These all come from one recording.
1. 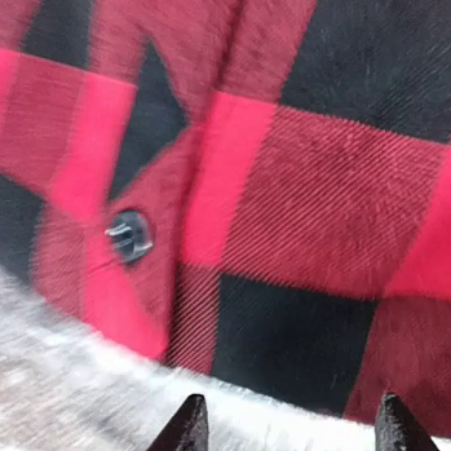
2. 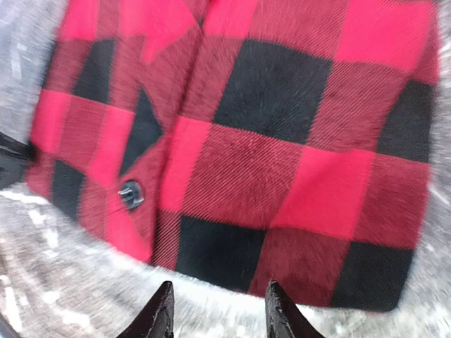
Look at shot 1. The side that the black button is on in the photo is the left.
